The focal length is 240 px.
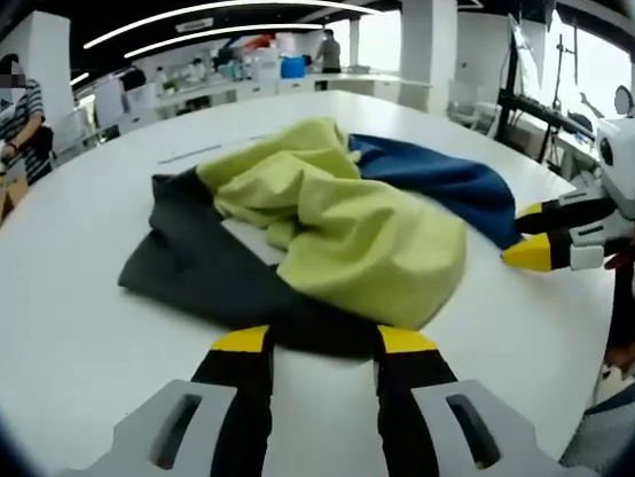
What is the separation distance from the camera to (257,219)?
0.208 metres

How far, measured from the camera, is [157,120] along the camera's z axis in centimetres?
172.9

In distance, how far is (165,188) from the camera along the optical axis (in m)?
0.229

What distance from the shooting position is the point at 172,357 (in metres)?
0.122

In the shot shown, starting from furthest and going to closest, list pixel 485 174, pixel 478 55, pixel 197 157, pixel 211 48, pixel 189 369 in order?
pixel 211 48, pixel 478 55, pixel 197 157, pixel 485 174, pixel 189 369

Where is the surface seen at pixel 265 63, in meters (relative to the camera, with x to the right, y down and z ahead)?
(-0.515, -1.673, 1.866)

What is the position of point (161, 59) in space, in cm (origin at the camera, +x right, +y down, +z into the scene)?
(-375.8, -417.0, 365.4)

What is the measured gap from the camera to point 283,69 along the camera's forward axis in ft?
6.633

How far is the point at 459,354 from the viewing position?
0.382 ft

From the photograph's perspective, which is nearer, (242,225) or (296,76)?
(242,225)

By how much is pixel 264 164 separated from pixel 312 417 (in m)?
0.192

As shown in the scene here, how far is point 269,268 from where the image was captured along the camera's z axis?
161 mm

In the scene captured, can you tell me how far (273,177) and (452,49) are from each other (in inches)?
177.80

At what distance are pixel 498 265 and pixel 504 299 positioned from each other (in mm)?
38

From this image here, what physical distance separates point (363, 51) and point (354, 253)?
5.957m

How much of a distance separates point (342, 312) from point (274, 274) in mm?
50

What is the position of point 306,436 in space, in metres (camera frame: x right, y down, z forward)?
(-0.006, 0.099, 0.092)

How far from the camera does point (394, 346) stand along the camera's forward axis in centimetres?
9.6

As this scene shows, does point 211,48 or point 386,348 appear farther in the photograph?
point 211,48

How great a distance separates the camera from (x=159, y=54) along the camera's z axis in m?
3.558

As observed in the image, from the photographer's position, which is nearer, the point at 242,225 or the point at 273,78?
the point at 242,225

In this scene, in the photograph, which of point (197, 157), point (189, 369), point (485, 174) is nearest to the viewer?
point (189, 369)

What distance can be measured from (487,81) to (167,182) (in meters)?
4.637
